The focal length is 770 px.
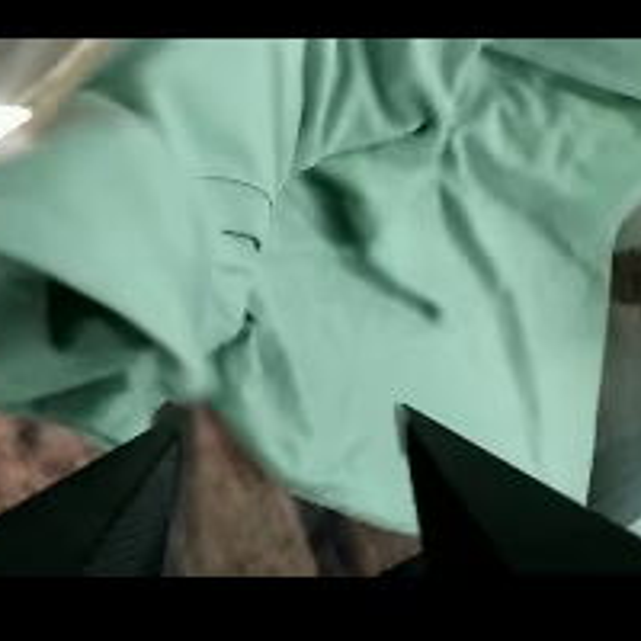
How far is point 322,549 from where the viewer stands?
418 mm

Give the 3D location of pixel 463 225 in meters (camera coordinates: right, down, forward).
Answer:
(0.091, -0.060, 0.495)

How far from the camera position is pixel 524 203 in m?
0.543

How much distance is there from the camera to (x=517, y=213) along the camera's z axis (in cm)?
53.9

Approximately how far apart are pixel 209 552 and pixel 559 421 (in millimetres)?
324

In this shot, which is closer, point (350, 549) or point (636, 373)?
point (350, 549)

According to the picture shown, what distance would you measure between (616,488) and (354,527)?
36.4 centimetres

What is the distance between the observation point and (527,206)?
0.546 metres

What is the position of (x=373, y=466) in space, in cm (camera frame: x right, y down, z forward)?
(3.0, 8.3, 44.1)

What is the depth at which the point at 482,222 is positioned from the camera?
509mm

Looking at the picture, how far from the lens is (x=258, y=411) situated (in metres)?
0.381

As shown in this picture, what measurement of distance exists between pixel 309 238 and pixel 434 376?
5.14 inches

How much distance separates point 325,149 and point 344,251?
0.057m

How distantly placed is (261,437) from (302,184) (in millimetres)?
133

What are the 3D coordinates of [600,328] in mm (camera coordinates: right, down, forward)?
(224, 6, 626)

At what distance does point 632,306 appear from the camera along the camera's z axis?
70.5 cm

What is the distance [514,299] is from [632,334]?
0.230 metres

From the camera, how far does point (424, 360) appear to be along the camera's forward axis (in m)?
0.472

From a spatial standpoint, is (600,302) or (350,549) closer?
(350,549)

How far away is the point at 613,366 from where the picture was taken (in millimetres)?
687

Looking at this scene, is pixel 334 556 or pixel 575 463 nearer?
pixel 334 556
